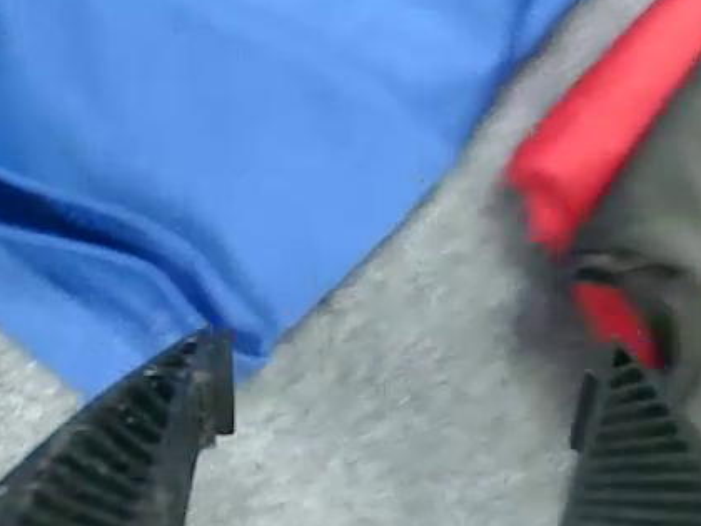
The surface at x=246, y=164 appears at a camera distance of 18.0 cm.
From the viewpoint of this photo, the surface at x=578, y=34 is 21.1 cm away.
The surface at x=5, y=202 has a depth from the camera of 16.2 cm.
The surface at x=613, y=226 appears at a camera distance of 17.5 cm.
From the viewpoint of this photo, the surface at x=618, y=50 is 20.1 cm away.
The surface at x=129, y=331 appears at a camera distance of 17.7 cm.
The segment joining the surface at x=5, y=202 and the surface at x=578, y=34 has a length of 15.4 cm.
